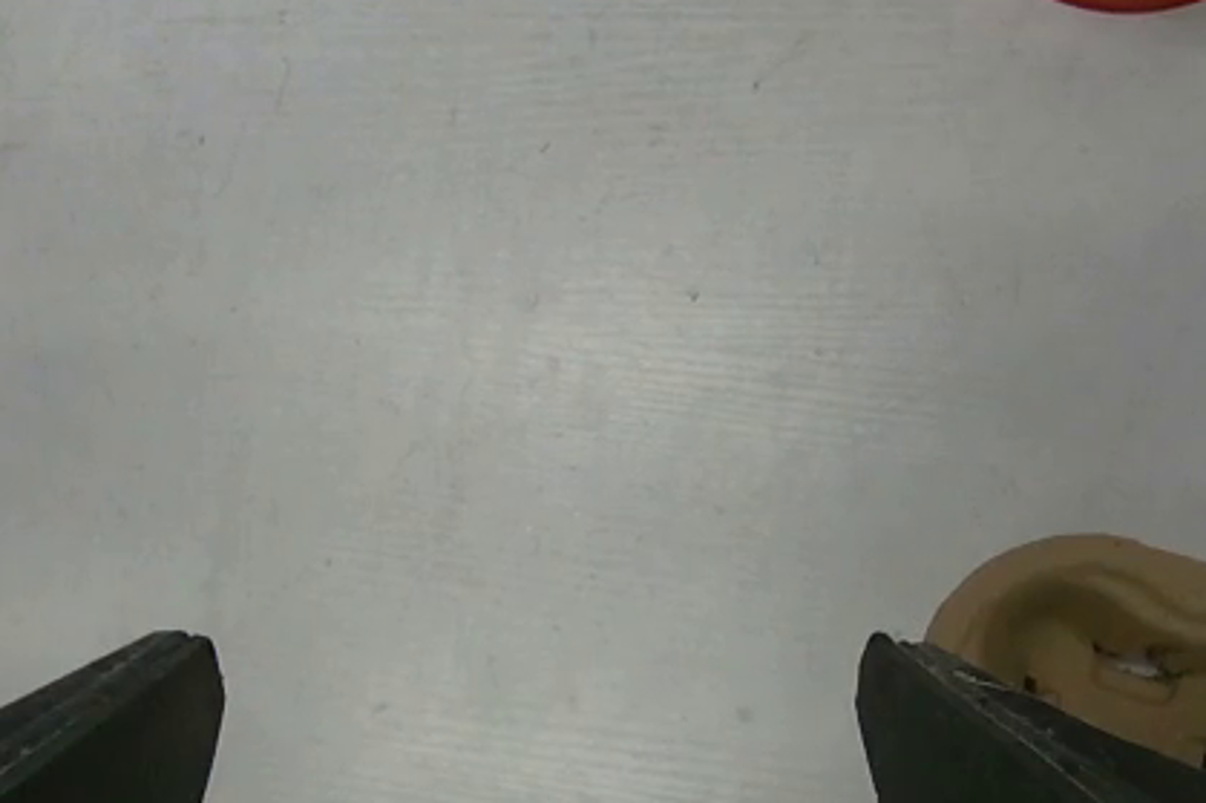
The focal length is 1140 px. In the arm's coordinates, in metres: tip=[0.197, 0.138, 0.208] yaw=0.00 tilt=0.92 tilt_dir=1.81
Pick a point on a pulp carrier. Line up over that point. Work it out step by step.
Pulp carrier: at (1193, 654)
Going straight down, the gripper lands at: (729, 531)
Error right in the image ≈ 0.117 m
Error up in the image ≈ -0.025 m
Image right, in the arm's axes = (cos(yaw), sin(yaw)) = (cos(0.00), sin(0.00)) = (1.000, 0.000)
Image up, in the arm's axes = (-sin(yaw), cos(yaw)) = (0.000, 1.000)
Move = error right × image right + error up × image up = 0.117 × (1.000, 0.000) + (-0.025) × (0.000, 1.000) = (0.117, -0.025) m
Target = tip + move = (0.197, 0.138) + (0.117, -0.025) = (0.314, 0.113) m
Length of the move = √(0.117² + (-0.025)²) = 0.120 m
Lined up already (within 0.02 m)? 0.120 ≥ 0.02, so no
